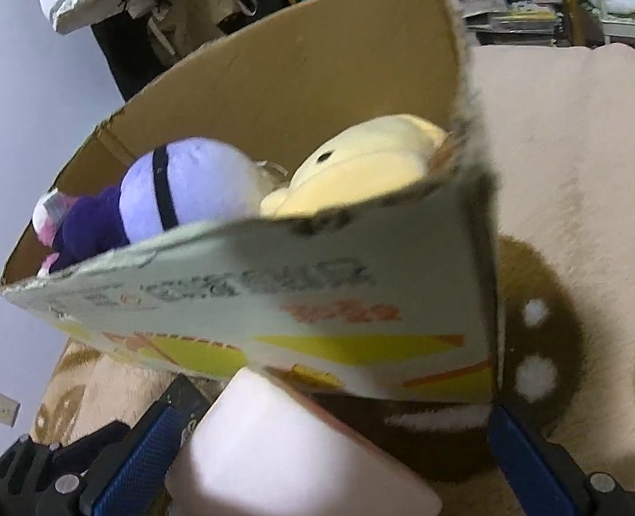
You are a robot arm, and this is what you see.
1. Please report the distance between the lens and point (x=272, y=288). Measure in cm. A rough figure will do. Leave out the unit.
7
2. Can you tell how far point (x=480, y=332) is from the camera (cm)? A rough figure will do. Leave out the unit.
7
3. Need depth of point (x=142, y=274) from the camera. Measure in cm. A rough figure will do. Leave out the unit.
7
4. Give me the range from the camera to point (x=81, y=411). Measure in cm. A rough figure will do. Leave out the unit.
24
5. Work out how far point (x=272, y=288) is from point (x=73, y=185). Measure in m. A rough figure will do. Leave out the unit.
0.22
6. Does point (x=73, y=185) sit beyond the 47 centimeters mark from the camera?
No.
